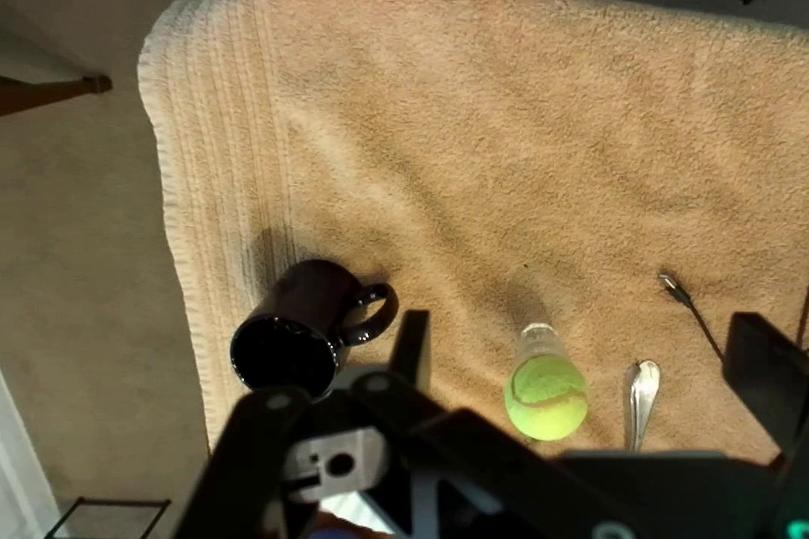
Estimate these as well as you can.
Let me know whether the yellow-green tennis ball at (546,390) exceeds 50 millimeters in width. Yes
